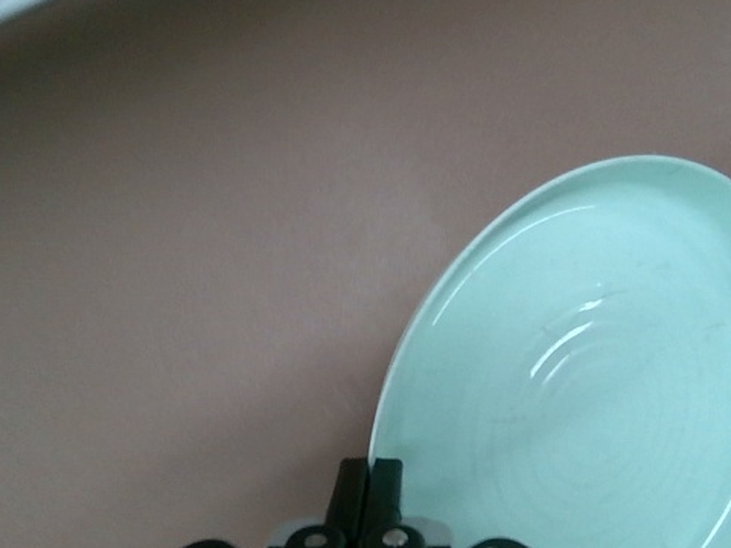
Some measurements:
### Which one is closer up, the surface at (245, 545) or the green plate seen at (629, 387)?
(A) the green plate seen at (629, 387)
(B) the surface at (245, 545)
A

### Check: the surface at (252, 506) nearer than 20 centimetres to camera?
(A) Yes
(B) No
B

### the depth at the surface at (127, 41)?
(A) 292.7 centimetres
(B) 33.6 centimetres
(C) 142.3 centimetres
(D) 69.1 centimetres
B

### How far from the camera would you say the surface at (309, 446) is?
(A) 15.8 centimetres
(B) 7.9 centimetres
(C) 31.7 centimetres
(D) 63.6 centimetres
C

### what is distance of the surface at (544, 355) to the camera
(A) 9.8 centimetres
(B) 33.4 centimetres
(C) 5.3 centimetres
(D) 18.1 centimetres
D

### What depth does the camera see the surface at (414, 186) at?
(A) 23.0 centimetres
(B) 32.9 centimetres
B

